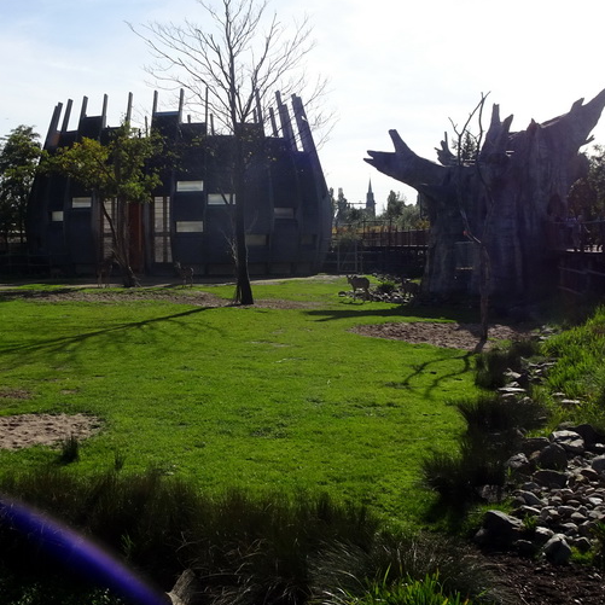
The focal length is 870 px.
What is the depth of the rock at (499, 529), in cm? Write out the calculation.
Endpoints: (476, 531), (523, 531)
Physical size ≈ 35.8 cm
Apparent size = 523 - 476 = 47 px
Distance = focal length · physical size / apparent size = 870 · 35.8 / 47 = 662.7 cm
